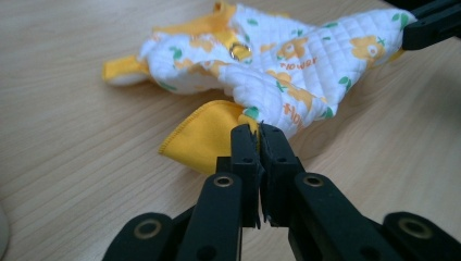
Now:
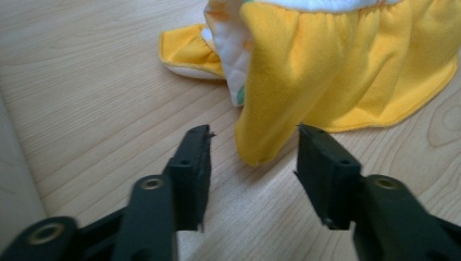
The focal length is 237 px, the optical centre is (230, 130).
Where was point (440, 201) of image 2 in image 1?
hidden
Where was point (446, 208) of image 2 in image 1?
hidden
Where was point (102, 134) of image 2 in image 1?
[56, 150]
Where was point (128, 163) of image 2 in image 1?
[77, 172]
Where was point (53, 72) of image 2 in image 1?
[13, 98]
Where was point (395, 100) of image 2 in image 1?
hidden
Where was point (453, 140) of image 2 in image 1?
[316, 154]
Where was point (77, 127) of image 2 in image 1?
[34, 145]
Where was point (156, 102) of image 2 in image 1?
[102, 126]
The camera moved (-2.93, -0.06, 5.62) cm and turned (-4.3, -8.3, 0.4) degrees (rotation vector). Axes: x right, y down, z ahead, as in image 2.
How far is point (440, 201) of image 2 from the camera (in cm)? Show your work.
Same point in image 1: hidden, so can't triangulate
Estimated depth ≈ 12.4 cm
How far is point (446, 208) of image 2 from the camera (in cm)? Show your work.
Same point in image 1: hidden, so can't triangulate
Estimated depth ≈ 12.2 cm
